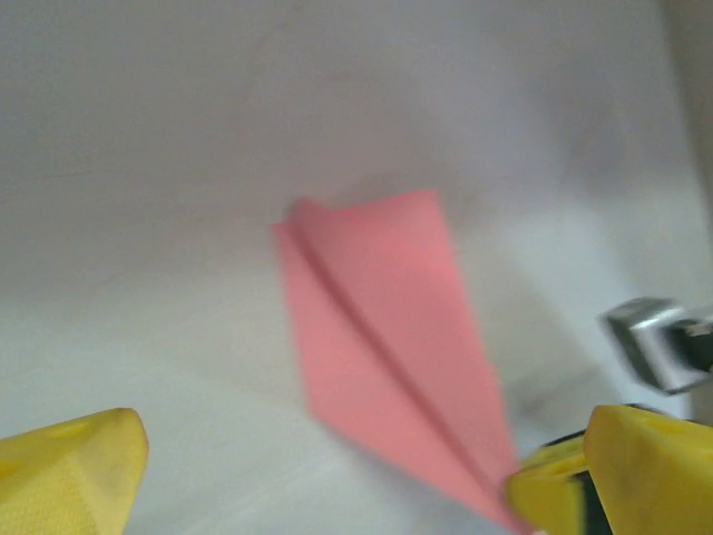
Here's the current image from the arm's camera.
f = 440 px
Which sits in front relative to the camera, point (x=126, y=262) or point (x=636, y=129)?
point (x=126, y=262)
Range to point (x=632, y=245)? Use centimeters.
43
Give me the range from the camera to point (x=319, y=68). Use centimeters.
26
Who's farther from the camera here, point (x=662, y=461) or point (x=223, y=357)?
point (x=223, y=357)
